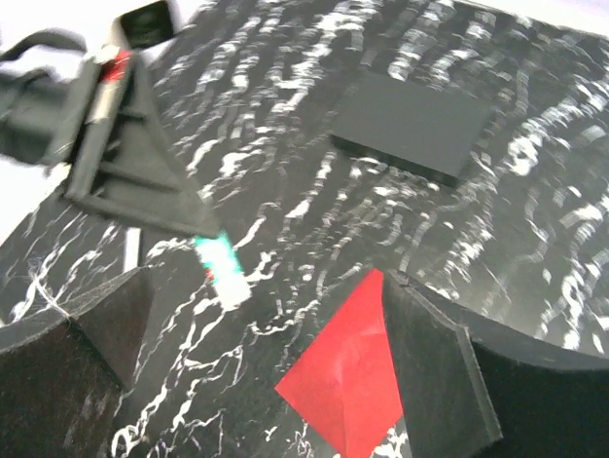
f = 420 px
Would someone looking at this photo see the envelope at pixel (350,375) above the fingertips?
no

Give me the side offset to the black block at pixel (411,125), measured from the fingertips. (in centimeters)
15.4 cm to the right

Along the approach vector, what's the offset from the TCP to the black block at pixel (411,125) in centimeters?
31.3 cm

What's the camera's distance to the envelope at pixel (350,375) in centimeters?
41.7 cm

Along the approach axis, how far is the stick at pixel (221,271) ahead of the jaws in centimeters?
6.5 cm

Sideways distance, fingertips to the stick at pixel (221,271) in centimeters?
3.1 cm to the left

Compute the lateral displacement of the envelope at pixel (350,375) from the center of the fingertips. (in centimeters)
7.2 cm to the right

